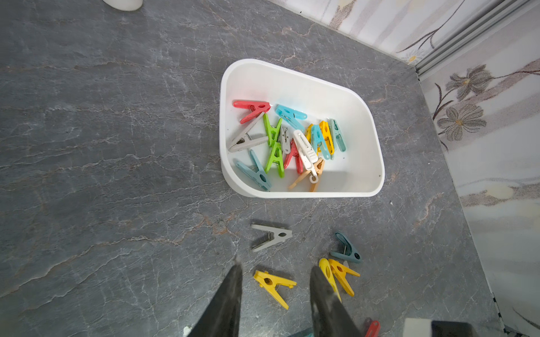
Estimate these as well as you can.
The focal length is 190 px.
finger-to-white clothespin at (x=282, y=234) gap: 0.157 m
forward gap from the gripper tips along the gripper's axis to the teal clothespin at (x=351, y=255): 0.129 m
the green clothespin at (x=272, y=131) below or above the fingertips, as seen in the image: Above
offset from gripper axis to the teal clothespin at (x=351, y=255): Right by 0.114 m, down by 0.146 m
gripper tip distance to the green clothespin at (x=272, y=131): 0.214 m
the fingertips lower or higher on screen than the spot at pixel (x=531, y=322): Higher
